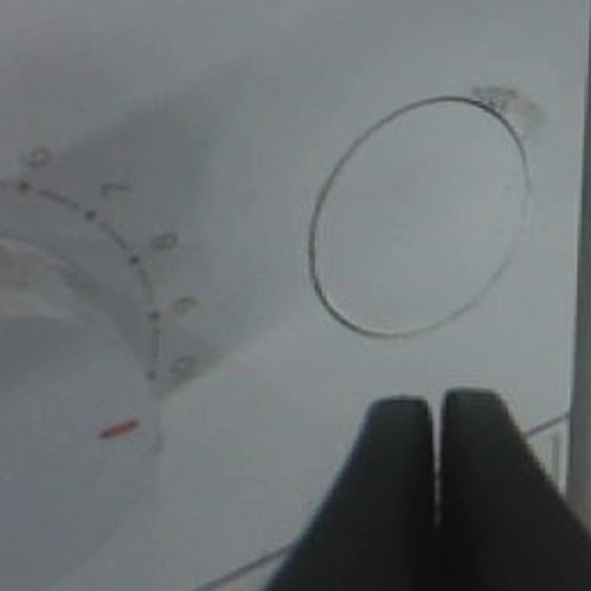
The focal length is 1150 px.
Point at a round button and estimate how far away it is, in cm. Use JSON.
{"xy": [419, 217], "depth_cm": 14.6}
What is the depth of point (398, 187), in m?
0.14
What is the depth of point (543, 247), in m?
0.16
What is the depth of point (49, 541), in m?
0.12
